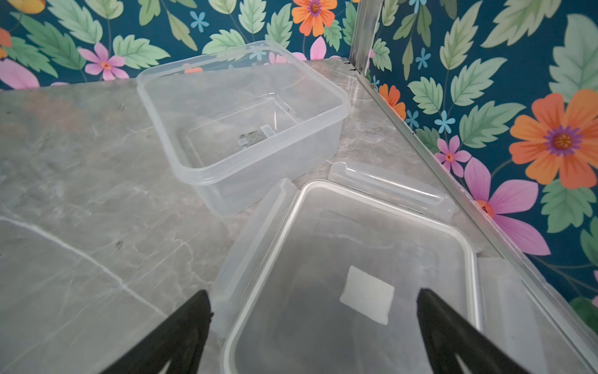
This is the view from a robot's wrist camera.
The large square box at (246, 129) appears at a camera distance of 28.9 cm.
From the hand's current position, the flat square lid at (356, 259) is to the right.
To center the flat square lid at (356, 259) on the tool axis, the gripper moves 4.2 cm to the right and 5.5 cm down.
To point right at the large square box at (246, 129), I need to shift 8.8 cm to the left and 2.0 cm up.
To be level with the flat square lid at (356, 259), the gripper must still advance 7.9 cm.
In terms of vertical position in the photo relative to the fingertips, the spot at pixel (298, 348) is further down.
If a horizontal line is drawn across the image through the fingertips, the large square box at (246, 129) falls above it.
